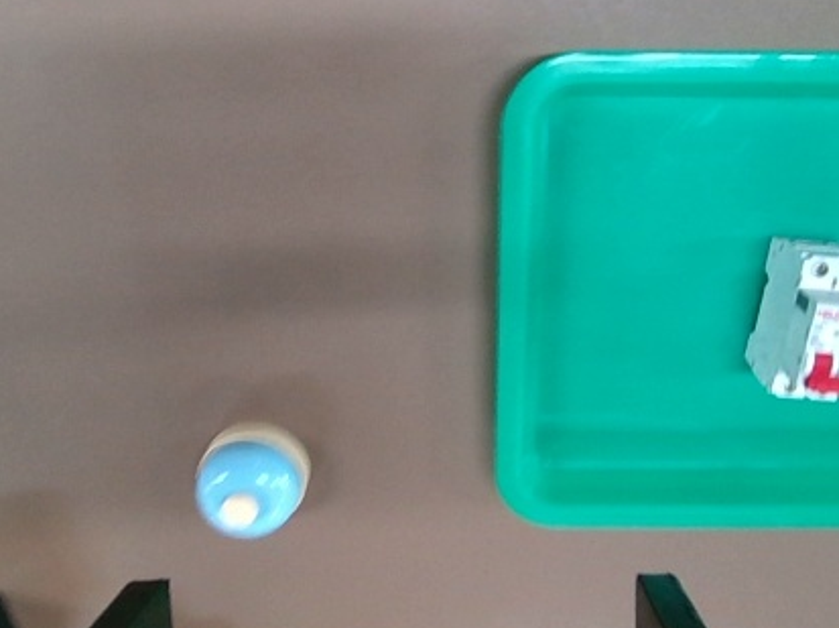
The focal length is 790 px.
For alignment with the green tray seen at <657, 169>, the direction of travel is right.
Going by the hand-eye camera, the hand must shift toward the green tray up.
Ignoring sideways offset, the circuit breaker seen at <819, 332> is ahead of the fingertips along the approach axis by 21 cm.
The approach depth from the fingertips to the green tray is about 26 cm.
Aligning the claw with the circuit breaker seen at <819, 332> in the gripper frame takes 19 cm to the right and 2 cm up.
